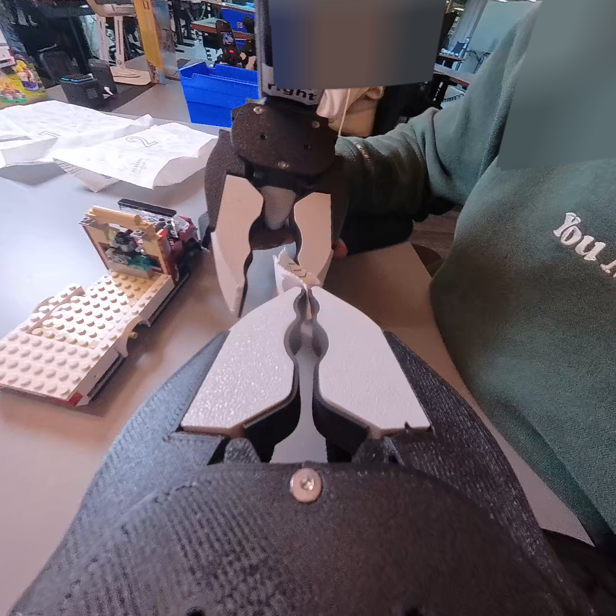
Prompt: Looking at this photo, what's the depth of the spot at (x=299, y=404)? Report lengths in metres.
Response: Somewhere near 0.08 m.

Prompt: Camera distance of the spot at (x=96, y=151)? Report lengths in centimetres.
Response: Looks like 33 cm.

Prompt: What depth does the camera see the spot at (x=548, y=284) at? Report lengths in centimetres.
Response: It's 17 cm away.

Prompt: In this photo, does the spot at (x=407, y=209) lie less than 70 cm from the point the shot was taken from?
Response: yes

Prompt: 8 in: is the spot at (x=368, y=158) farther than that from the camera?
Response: yes

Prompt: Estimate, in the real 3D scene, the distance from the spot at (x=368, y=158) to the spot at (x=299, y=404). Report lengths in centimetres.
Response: I'd say 32 cm.

